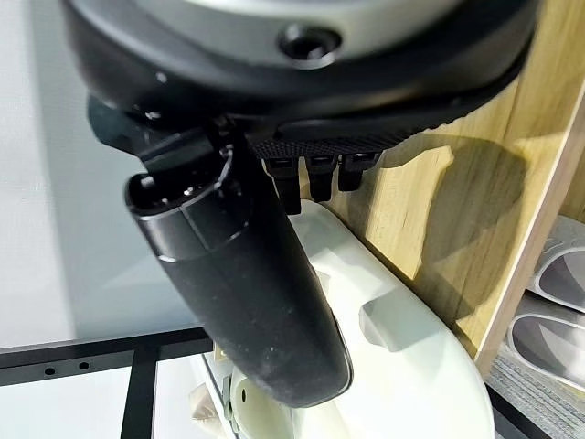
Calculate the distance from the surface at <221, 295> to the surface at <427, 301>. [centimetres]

12.9

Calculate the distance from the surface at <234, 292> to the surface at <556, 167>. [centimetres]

11.9

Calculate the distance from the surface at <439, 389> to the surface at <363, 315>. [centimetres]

3.9

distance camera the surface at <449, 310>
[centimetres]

14.1

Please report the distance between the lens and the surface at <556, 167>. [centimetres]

9.8

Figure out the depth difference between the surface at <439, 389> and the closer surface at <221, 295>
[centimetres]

4.0

